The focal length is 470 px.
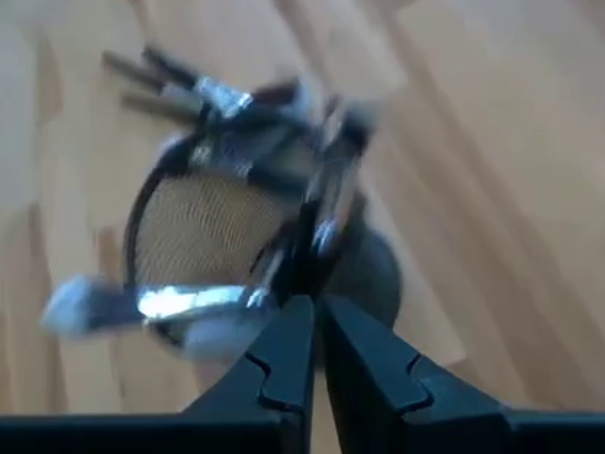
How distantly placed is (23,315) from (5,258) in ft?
0.177

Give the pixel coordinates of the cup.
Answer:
(227, 218)

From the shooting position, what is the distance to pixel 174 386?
0.833ft

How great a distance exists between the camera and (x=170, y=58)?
0.334 m

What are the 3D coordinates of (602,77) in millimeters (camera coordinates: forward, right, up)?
(230, 143, 71)

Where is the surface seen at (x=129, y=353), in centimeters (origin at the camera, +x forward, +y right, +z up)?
(27.1, -10.2, -7.5)

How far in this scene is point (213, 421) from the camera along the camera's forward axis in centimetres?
3.5

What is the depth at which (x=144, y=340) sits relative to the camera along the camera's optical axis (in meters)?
0.270

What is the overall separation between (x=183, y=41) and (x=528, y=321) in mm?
292

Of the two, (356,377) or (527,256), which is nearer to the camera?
(356,377)

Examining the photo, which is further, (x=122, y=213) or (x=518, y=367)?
(x=122, y=213)

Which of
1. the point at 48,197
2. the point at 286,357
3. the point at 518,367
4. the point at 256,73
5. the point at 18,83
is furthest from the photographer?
the point at 18,83

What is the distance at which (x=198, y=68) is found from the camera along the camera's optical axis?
0.328 metres

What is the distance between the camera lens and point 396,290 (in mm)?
225

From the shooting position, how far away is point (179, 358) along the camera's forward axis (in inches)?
10.18

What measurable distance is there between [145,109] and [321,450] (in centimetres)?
25.3

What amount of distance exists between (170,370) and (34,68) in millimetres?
311

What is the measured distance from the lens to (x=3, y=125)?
0.390 m
